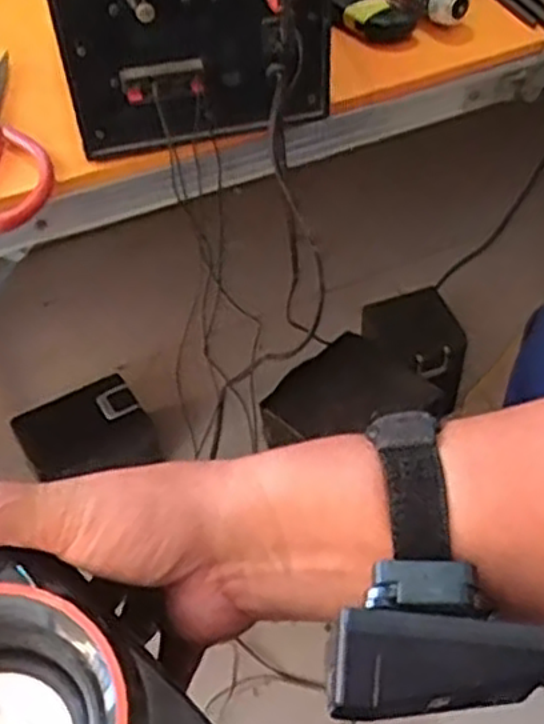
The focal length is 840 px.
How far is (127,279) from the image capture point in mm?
1152

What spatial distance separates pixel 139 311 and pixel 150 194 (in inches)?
23.51

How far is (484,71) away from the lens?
0.630 m

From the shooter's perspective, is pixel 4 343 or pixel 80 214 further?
pixel 4 343

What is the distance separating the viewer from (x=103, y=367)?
3.765ft

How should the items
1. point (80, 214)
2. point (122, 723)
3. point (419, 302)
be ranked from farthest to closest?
point (419, 302), point (80, 214), point (122, 723)

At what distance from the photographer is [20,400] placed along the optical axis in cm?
113.9

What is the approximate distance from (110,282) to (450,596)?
947 mm

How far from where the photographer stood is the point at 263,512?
0.982 feet

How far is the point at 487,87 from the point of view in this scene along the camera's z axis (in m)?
0.646

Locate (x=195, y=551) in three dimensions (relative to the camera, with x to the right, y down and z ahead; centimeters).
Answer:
(-2.8, 6.8, 30.0)

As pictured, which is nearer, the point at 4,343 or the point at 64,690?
the point at 64,690

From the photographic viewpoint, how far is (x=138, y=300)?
1.149 m

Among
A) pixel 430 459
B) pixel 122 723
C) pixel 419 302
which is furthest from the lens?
pixel 419 302

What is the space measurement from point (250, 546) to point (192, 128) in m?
0.321

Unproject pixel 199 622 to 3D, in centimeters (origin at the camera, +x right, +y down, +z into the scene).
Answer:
(-2.8, 9.9, 31.4)

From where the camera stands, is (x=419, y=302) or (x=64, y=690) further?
(x=419, y=302)

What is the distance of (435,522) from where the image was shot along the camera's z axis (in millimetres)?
285

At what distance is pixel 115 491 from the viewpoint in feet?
0.992

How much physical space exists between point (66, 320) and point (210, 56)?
689 millimetres

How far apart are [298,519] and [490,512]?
6.7 cm

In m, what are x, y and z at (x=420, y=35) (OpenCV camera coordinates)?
(0.113, -0.246, 0.647)

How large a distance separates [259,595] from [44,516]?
82 millimetres
